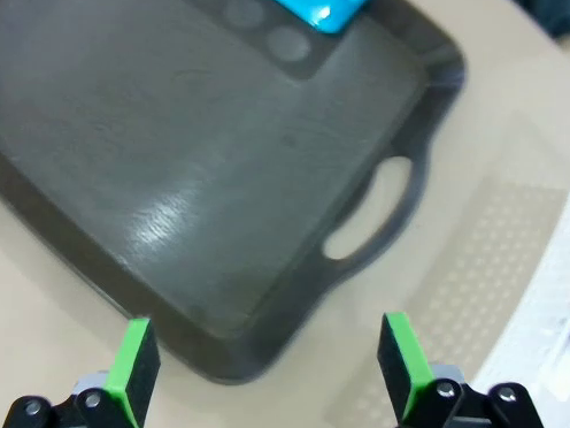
is the camera less than 10 centimetres away from point [235, 362]
Return JSON.
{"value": false}
If I'm looking through this camera, how far away is point [445, 123]? Give it in centimeters. Return JSON.
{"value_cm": 29.6}
Is the gap between the camera and point [333, 277] smaller than 10 centimetres? Return JSON.
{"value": false}
Compute the depth of point [229, 421] in camera coordinates. Give it in centimeters. Return JSON.
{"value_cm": 24.4}
How far does point [367, 273] lie from the point of view of this shot? Give it in centimeters. Return JSON.
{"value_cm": 27.0}
So is point [367, 375] further from the camera than 60 centimetres, would you say? Return JSON.
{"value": false}
